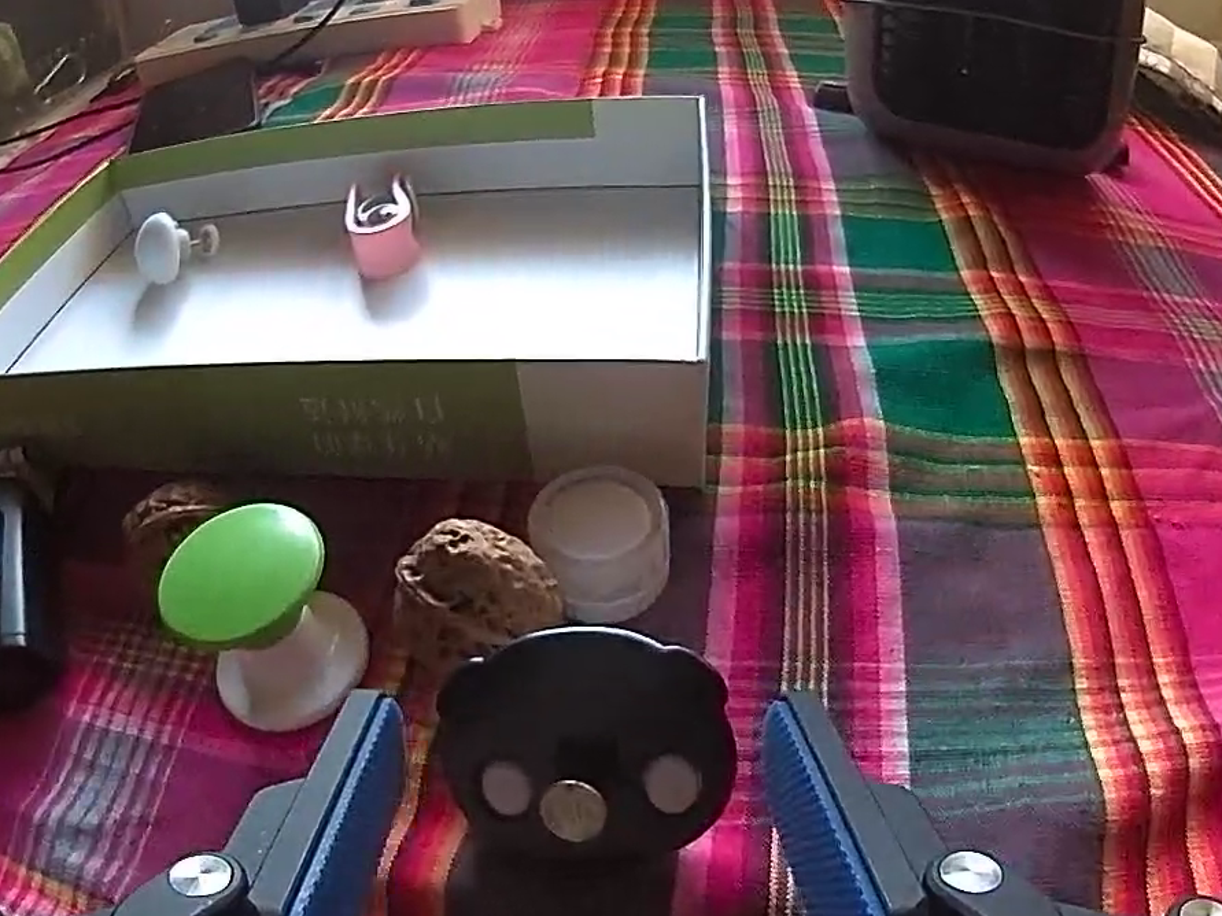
depth check: the white knob vs the black round mount, which is farther
white knob
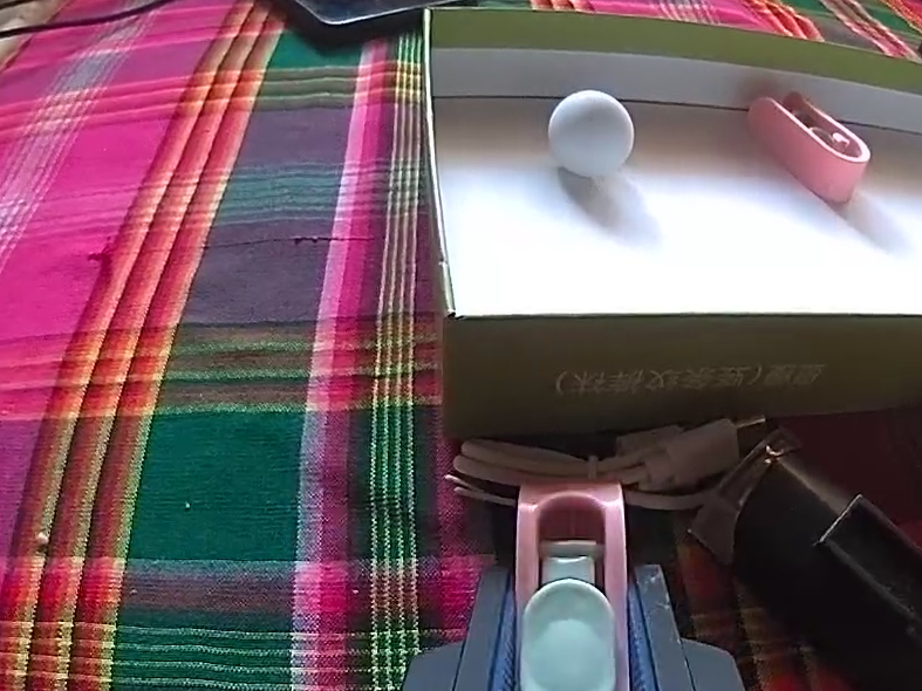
depth check: the black cylinder vs the open white box, which is farther
open white box
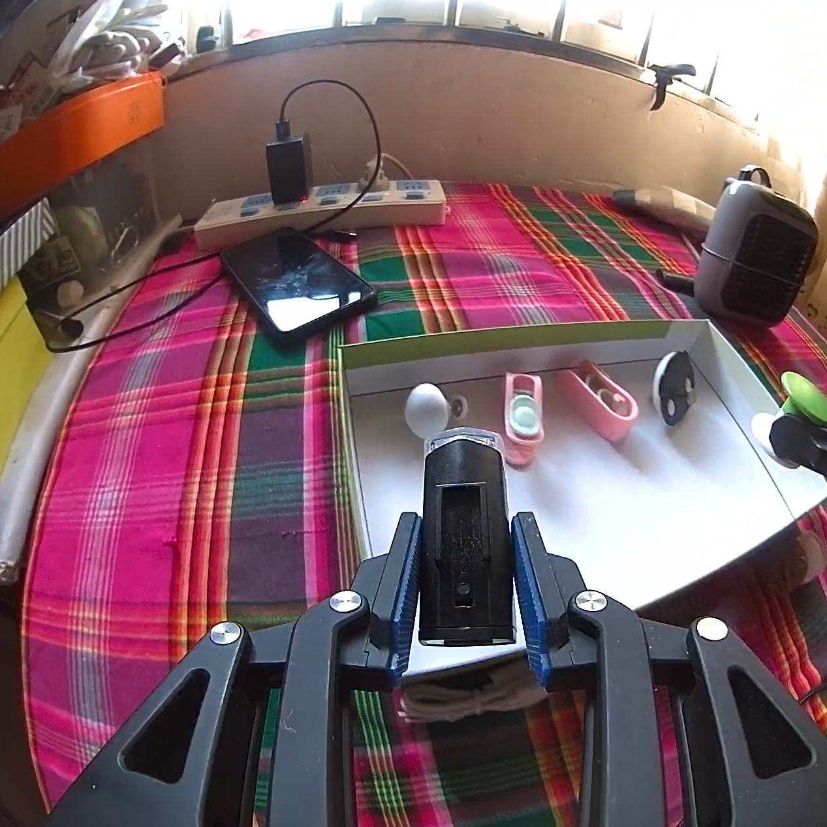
depth check: the phone vs the white knob, which is farther
phone
